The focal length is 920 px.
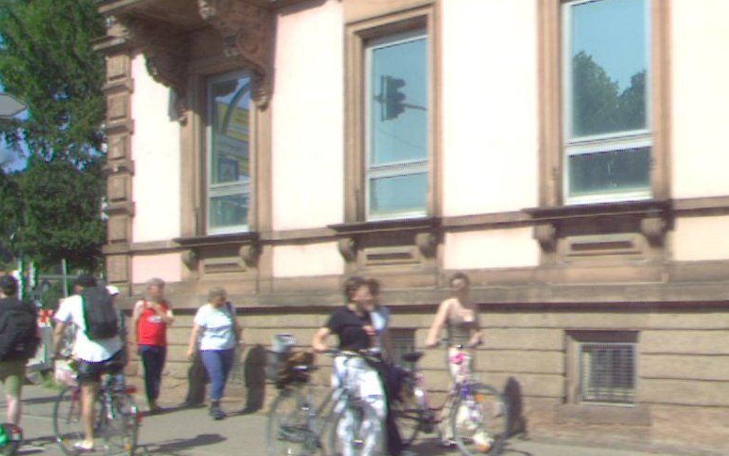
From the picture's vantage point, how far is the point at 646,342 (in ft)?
29.5

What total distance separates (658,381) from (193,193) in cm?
806

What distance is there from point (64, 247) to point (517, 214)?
13.6 metres

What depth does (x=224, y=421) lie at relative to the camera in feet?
40.0

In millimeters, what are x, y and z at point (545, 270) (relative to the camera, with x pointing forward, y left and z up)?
(9935, -1956, -430)

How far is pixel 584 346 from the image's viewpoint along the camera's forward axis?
9732mm

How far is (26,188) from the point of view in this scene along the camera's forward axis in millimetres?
20612

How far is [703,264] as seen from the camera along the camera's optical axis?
8635 millimetres

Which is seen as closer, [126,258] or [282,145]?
[282,145]

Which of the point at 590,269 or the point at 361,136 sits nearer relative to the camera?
the point at 590,269

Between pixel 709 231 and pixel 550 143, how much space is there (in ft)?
6.99

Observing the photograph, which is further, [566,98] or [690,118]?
[566,98]

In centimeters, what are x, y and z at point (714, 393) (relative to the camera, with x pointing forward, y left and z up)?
(838, -334, -152)

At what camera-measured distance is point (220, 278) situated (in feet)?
46.2

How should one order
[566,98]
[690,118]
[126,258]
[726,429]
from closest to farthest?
[726,429] < [690,118] < [566,98] < [126,258]

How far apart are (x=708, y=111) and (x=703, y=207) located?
920mm

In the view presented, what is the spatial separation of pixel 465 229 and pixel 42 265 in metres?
13.8

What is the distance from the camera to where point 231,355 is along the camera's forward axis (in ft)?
41.9

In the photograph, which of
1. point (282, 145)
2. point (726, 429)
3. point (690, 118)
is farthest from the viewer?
point (282, 145)

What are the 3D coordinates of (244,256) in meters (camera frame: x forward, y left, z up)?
(13.47, 1.58, -0.39)

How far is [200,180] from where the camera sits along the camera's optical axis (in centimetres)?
1454

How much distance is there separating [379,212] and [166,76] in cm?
423

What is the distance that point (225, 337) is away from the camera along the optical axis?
12.7 meters
